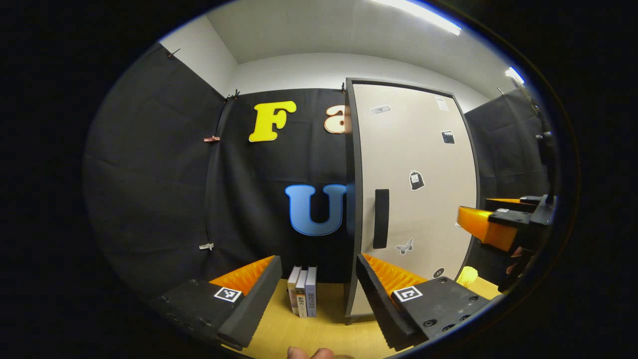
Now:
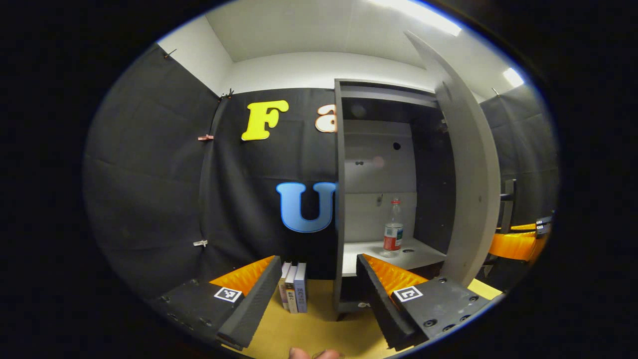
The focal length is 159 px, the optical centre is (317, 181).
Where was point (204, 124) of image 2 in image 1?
[209, 125]
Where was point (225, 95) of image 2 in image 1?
[231, 96]
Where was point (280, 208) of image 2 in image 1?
[289, 211]
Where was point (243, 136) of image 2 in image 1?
[250, 138]
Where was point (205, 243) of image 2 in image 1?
[211, 246]
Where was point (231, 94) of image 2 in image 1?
[237, 95]
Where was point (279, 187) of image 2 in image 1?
[288, 190]
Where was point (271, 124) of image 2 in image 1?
[279, 125]
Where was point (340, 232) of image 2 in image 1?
[356, 236]
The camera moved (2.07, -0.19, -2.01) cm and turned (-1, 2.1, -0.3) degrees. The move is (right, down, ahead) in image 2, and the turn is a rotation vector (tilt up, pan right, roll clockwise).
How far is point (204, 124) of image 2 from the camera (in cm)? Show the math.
Match in image 1: (209, 125)
Lens distortion: too large to triangulate
Depth by eye ~ 74.8 cm
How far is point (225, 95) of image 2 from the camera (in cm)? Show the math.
Match in image 1: (231, 96)
Lens distortion: too large to triangulate
Depth by eye ~ 86.0 cm
